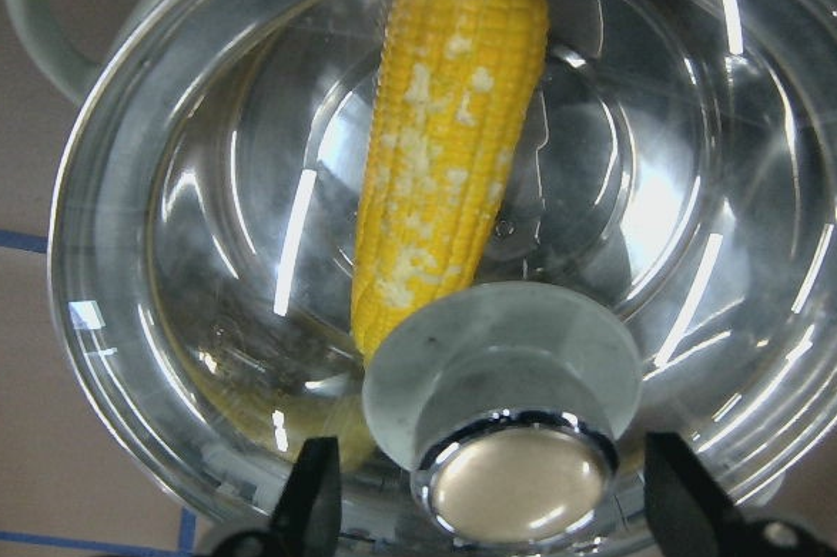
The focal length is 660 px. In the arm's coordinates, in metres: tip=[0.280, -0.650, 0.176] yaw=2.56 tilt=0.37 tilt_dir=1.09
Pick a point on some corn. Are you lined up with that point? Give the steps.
Corn: at (468, 22)
Going straight down, the gripper lands at: (490, 465)
Offset right in the picture ≈ 0.000 m
Offset up in the picture ≈ 0.092 m
Picture right, in the arm's axes = (cos(yaw), sin(yaw)) = (cos(2.56), sin(2.56)) = (-0.836, 0.549)
Picture up, in the arm's axes = (-sin(yaw), cos(yaw)) = (-0.549, -0.836)
Move = offset right × picture right + offset up × picture up = 0.000 × (-0.836, 0.549) + 0.092 × (-0.549, -0.836) = (-0.051, -0.077) m
Target = tip + move = (0.280, -0.650) + (-0.051, -0.077) = (0.229, -0.727) m
Distance to move = √((-0.051)² + (-0.077)²) = 0.092 m
Lined up (within 0.02 m)? 0.092 ≥ 0.02, so no
